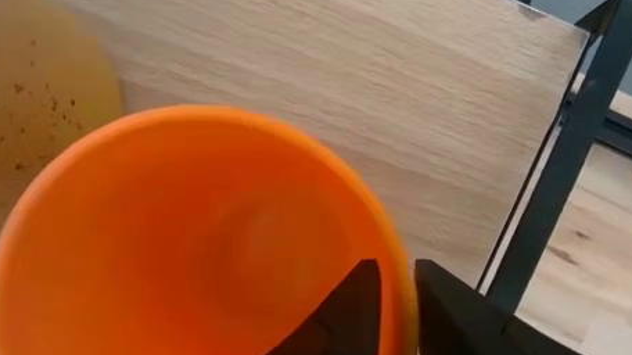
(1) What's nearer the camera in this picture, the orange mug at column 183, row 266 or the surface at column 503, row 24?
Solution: The orange mug at column 183, row 266.
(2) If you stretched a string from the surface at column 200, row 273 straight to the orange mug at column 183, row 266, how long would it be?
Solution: 0.7cm.
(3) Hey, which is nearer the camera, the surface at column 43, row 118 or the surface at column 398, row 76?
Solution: The surface at column 43, row 118.
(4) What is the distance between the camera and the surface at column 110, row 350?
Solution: 11.9cm.
